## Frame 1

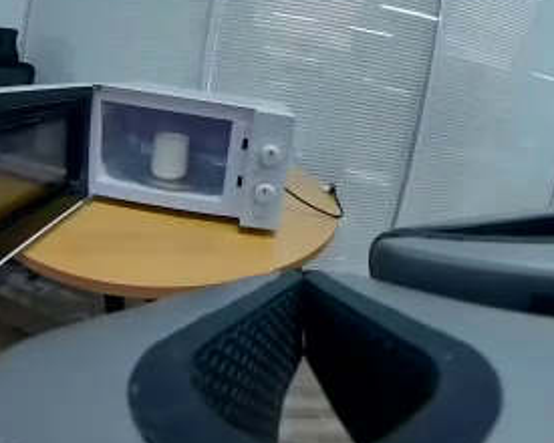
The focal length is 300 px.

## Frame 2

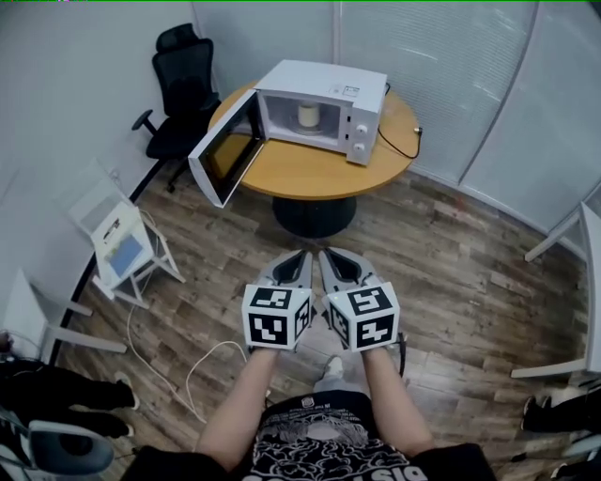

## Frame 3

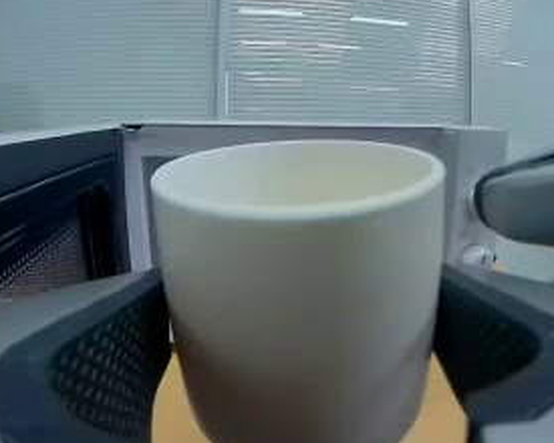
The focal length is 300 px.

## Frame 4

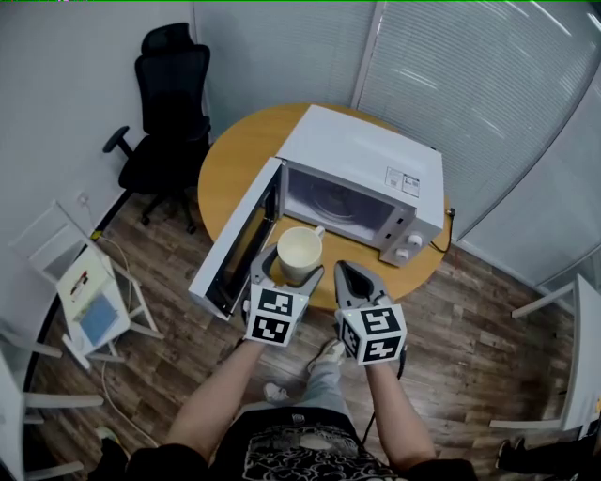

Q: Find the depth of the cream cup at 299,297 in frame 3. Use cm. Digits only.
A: 7.3
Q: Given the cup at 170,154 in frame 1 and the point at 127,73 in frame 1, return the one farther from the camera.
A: point at 127,73 in frame 1
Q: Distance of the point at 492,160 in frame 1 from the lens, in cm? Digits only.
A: 148.4
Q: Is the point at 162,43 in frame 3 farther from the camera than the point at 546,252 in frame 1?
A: Yes
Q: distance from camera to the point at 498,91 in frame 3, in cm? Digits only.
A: 115.0
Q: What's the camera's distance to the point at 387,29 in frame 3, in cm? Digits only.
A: 101.9
